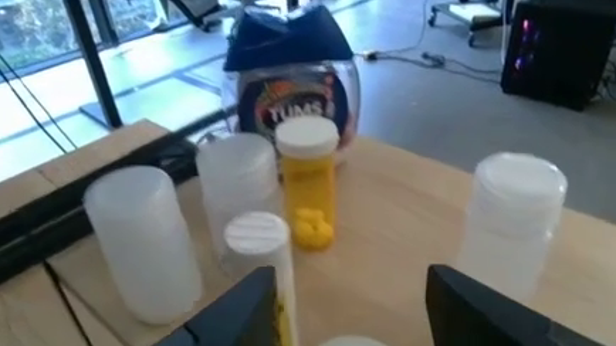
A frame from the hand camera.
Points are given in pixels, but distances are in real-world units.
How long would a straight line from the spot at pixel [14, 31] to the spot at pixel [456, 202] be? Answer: 372.3cm.
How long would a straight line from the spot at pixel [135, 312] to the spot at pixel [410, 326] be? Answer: 11.6cm.
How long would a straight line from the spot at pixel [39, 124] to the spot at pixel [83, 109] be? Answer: 25.2cm.
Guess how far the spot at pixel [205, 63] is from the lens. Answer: 328.4cm.
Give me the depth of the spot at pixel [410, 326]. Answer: 18.5cm.
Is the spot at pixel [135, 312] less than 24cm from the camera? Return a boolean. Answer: True
